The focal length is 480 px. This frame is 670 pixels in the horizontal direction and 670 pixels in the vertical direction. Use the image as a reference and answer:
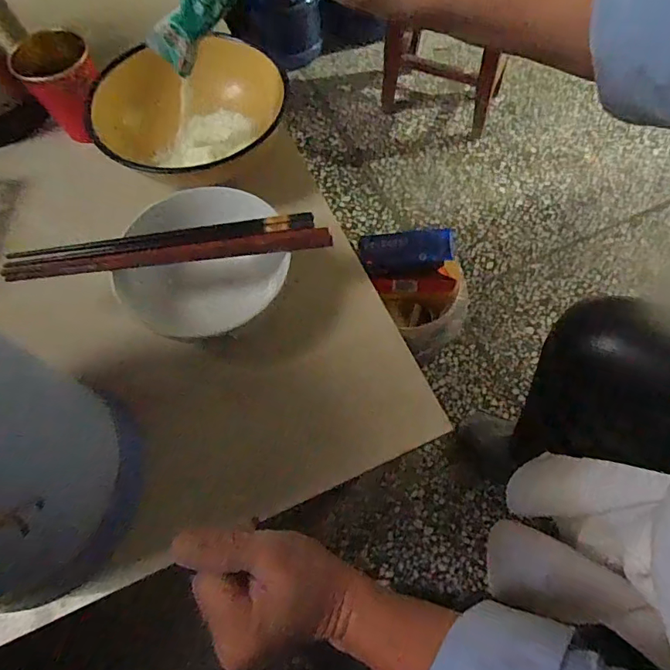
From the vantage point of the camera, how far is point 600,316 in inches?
18.53

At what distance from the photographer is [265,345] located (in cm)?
41.1

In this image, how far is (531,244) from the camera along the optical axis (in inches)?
39.87

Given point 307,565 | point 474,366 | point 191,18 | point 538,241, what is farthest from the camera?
point 538,241

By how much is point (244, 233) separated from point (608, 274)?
2.874 feet

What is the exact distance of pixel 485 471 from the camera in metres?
0.793

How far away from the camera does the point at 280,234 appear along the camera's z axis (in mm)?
372

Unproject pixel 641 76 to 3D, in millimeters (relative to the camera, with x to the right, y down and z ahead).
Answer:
(182, -153, 278)

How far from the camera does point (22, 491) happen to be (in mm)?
321

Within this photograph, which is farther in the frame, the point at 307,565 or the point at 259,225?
the point at 259,225

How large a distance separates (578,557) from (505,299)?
0.579 metres

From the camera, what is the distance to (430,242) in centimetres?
74.9

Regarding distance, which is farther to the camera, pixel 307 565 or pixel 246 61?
pixel 246 61

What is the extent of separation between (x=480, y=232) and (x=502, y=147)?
268 millimetres

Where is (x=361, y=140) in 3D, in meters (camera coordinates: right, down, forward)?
(0.065, -0.477, 1.173)

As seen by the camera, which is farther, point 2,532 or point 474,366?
point 474,366

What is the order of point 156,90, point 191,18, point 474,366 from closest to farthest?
point 191,18
point 156,90
point 474,366

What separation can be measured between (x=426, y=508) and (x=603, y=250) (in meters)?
0.665

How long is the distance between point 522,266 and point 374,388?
0.719 meters

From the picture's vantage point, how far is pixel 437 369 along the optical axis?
893mm

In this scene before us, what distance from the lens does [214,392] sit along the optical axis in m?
0.395

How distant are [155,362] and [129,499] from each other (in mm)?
108

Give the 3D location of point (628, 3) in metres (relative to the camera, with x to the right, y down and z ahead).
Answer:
(0.162, -0.183, 0.259)
